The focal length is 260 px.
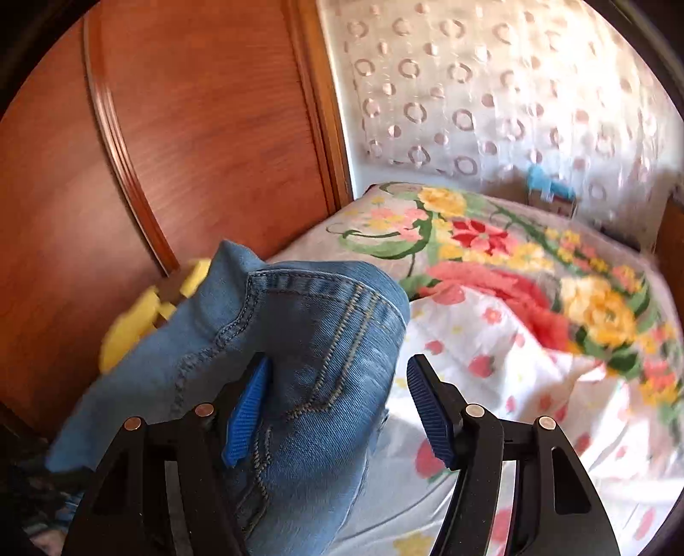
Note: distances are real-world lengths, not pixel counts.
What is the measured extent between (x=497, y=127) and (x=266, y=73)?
1137 millimetres

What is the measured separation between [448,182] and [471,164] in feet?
0.63

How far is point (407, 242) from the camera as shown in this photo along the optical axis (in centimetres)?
71.1

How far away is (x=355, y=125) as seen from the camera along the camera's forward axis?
1426mm

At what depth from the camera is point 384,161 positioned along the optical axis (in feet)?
4.95

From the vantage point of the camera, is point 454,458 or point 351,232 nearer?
point 454,458

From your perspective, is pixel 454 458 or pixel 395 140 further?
pixel 395 140

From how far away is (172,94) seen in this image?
15.28 inches

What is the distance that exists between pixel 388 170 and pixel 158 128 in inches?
55.01

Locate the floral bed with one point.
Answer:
(534, 273)

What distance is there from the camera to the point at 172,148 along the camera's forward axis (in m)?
0.45

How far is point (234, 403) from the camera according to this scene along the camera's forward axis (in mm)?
81

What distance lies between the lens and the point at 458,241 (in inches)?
27.30

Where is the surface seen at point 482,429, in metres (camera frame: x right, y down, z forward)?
(0.044, 0.041, 0.066)

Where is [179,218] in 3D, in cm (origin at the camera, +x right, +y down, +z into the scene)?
(-37.7, -18.1, 53.6)

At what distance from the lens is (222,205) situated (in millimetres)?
632

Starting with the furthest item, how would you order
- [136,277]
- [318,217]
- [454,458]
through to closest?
[318,217] → [136,277] → [454,458]

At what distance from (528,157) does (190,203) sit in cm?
150.1
